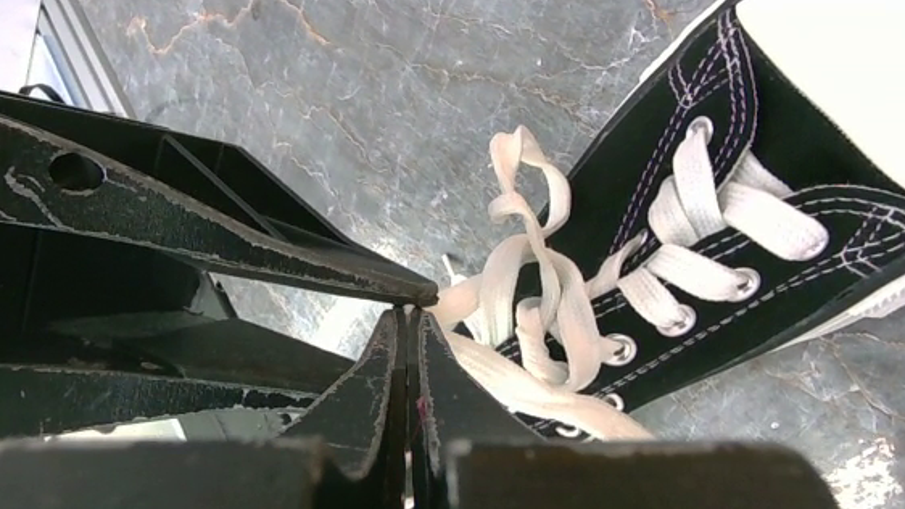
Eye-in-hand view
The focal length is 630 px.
Input: For this frame, decide whether the end effector is aligned with the shoe at (752,198) to within 4 centimetres.
Output: No.
Input: Say the depth of the shoe at (752,198). Don't use digits.
Output: Fourteen centimetres.
